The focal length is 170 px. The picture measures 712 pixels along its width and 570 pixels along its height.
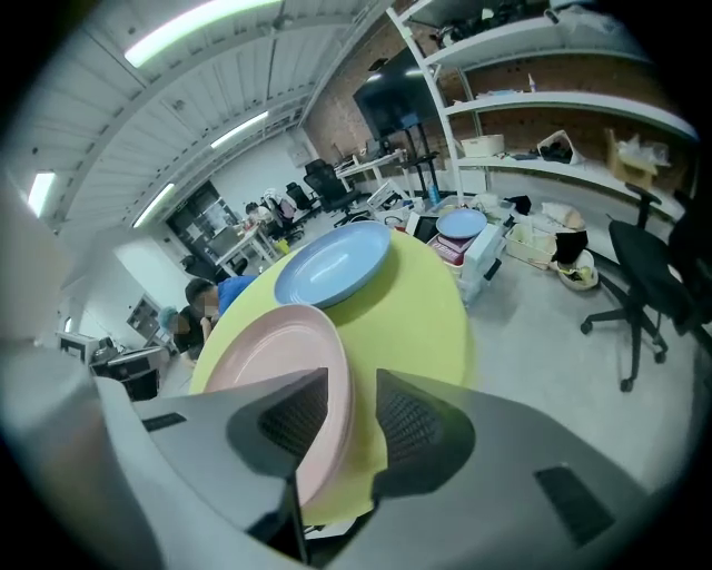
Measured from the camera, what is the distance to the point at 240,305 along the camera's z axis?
1.404 feet

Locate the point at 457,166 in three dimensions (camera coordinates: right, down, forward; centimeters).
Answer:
(86.5, -99.7, 105.8)

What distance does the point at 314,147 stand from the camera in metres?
4.072

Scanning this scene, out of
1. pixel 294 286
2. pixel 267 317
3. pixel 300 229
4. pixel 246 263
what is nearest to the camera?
pixel 267 317

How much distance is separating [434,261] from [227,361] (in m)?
0.357

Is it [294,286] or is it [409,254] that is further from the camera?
[294,286]

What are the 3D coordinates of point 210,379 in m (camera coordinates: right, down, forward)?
(-0.216, 0.139, 0.193)

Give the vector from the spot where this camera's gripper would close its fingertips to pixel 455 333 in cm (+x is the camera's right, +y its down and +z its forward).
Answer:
(11.1, -0.8, 4.4)

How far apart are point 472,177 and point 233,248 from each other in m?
2.915

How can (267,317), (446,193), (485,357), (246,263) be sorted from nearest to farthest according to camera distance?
1. (267,317)
2. (485,357)
3. (446,193)
4. (246,263)

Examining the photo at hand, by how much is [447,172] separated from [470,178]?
34.2 centimetres

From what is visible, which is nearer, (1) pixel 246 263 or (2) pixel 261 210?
(1) pixel 246 263

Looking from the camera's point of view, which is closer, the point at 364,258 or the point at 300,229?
the point at 364,258

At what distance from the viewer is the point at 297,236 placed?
356.2 cm

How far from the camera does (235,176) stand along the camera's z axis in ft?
11.909

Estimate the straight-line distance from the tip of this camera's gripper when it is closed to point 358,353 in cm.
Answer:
8.0

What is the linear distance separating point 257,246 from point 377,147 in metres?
2.119

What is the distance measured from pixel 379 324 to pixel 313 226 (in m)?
3.896

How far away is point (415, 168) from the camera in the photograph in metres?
2.043

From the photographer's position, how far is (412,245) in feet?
0.920

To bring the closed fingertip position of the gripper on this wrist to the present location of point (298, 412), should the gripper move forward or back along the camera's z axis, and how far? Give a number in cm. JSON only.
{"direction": "back", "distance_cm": 3.1}

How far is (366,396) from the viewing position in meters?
0.144

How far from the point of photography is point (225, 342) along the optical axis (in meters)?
0.331

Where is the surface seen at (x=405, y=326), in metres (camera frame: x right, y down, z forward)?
(0.060, 0.043, 0.181)

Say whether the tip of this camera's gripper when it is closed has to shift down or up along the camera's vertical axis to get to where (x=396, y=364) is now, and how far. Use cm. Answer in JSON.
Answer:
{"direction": "down", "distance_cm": 2.3}

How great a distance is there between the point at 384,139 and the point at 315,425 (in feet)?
9.663

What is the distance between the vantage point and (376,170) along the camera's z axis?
1.934 meters
